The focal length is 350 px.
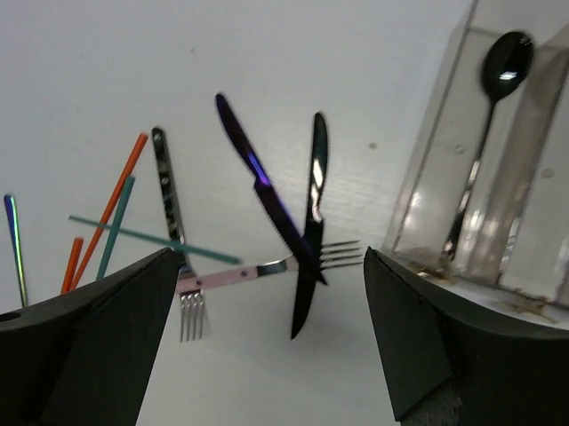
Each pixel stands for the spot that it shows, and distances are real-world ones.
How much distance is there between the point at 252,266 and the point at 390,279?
0.773ft

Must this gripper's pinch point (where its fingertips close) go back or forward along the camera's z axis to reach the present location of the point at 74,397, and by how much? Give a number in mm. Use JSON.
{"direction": "back", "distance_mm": 72}

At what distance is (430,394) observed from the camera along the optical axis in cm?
8.3

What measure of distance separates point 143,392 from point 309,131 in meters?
0.275

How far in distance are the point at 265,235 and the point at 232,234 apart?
33mm

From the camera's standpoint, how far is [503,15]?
1.036 feet

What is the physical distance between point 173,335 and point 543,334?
343mm

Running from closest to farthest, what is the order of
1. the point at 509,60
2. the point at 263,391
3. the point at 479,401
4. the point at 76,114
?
the point at 479,401 < the point at 509,60 < the point at 263,391 < the point at 76,114

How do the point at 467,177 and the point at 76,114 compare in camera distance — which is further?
the point at 76,114

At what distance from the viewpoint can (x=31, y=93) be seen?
37.8 cm

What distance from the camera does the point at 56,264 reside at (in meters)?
0.369

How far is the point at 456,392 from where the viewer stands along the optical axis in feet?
0.233

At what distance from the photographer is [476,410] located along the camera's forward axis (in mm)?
67

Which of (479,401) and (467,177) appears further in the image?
(467,177)

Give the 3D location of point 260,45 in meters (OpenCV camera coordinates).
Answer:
(-0.025, -0.173, 0.346)

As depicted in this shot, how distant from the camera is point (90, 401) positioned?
84mm

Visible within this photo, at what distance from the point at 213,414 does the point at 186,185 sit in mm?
230

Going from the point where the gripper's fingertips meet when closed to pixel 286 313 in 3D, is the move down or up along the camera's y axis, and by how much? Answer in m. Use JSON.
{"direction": "down", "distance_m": 0.076}

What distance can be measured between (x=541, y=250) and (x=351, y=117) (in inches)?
8.25

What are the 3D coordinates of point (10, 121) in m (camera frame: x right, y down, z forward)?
(-0.304, -0.108, 0.381)

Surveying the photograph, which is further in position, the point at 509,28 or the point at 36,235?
the point at 36,235

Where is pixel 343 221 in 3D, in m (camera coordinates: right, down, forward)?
(0.056, 0.003, 0.332)

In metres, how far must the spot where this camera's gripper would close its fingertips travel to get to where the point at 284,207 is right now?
0.191

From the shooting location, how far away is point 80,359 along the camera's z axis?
0.079 metres

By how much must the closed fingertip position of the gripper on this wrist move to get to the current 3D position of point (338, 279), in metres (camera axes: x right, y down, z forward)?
(0.057, 0.041, 0.182)

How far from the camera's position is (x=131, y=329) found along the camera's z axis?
10.5 centimetres

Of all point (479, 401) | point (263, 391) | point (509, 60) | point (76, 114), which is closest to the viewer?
point (479, 401)
